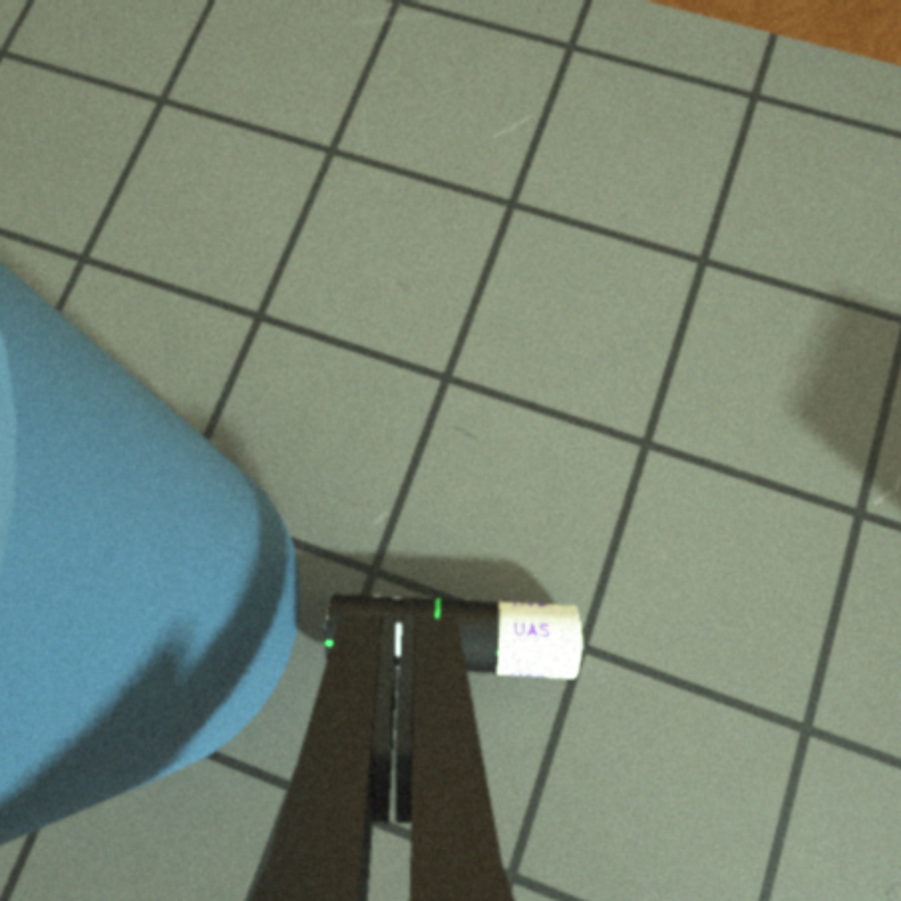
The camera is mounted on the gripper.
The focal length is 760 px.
How far would my fingertips travel in a straight line to get to the mug at (64, 563)?
(A) 0.019 m
(B) 0.068 m
(C) 0.036 m
B
Give the vertical distance between the gripper's pointing direction and the spot at (800, 416) in the hand-mounted camera view.
0.012 m up
Tell me the sideways distance I'd have to cover to line up with the battery at (486, 631).
0.016 m right
how far do the fingers have to go forward to get to the battery at (486, 631)
(A) 0.019 m
(B) 0.041 m
A
Give the horizontal offset in the image from the fingertips to the spot at (864, 627).
(A) 0.096 m right
(B) 0.096 m left
A
How far away does the spot at (498, 92) sit from the point where this was shot?
(A) 0.121 m
(B) 0.192 m
B
